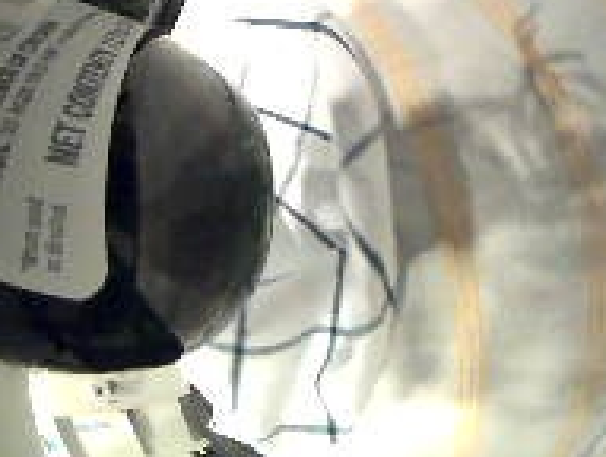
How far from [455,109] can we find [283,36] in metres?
0.09

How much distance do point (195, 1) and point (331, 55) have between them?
602 mm

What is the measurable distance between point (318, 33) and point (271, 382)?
0.496 ft

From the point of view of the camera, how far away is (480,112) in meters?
0.08

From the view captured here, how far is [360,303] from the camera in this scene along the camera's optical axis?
9.0cm

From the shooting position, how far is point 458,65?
83 millimetres

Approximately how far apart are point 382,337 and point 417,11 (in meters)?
0.16

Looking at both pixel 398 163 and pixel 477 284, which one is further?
pixel 398 163

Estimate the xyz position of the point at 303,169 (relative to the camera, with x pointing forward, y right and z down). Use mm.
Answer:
(139, 0, -35)

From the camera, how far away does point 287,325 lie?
9.4cm

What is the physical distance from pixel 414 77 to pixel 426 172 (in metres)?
0.05

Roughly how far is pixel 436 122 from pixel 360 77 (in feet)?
0.15

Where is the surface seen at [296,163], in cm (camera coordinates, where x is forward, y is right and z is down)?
(14.0, -0.3, -3.9)

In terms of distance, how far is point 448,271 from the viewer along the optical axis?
3.95 inches

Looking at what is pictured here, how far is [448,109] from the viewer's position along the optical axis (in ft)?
0.30

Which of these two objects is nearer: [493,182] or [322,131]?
[493,182]

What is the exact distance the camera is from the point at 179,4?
279.9 centimetres

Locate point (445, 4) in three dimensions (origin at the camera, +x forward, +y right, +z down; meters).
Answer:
(0.077, 0.077, -0.109)

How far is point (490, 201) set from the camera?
8.5 centimetres

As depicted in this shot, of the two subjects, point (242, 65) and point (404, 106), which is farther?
point (242, 65)

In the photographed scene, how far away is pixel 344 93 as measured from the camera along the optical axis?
81 mm
